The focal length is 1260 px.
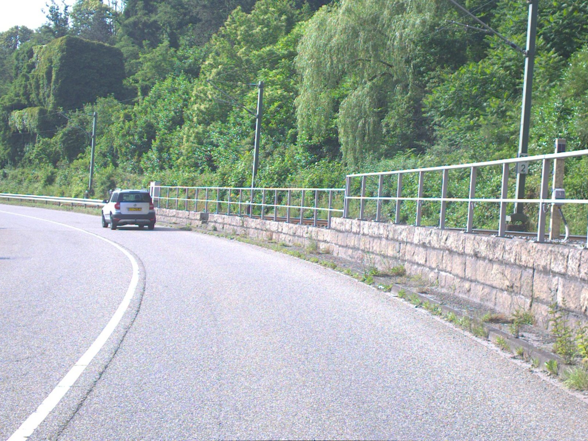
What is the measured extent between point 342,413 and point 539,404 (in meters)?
1.56

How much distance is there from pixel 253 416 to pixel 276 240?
1164 inches

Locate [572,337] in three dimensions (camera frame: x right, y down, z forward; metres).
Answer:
(2.53, 1.05, 11.45)

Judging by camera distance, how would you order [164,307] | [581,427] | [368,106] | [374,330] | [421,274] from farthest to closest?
1. [368,106]
2. [421,274]
3. [164,307]
4. [374,330]
5. [581,427]

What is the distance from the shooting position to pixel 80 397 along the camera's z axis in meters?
9.58

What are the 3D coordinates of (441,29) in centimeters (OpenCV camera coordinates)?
(688, -886, 5888)

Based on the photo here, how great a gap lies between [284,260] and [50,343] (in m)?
16.6

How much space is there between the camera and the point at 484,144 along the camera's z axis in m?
46.1

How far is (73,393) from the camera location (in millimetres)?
9634

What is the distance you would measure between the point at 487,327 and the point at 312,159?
5672 centimetres

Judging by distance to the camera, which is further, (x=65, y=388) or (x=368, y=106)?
(x=368, y=106)

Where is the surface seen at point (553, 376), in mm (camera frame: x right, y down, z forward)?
(2247, 1338, 10898)

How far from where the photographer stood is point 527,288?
15304 mm

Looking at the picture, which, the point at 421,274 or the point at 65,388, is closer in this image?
the point at 65,388

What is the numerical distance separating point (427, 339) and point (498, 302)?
351 centimetres

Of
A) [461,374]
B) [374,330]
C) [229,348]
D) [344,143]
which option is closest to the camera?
[461,374]

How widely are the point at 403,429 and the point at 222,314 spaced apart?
8.01 m

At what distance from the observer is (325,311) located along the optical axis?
16.7 meters

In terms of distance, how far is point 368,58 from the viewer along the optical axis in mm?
62684

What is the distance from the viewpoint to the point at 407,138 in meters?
62.8

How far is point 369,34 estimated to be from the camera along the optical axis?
2476 inches

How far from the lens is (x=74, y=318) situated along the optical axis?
1551 centimetres
